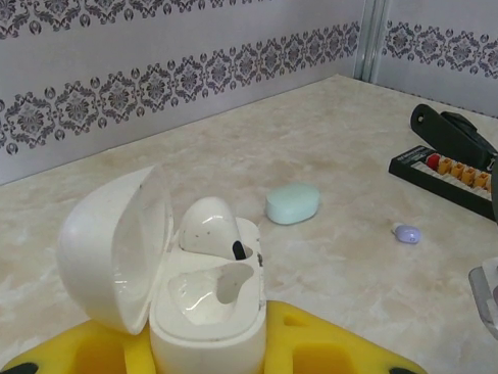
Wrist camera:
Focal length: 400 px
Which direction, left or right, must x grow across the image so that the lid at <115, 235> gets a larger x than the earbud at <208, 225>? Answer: Left.
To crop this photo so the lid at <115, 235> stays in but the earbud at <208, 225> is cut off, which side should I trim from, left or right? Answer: Right.
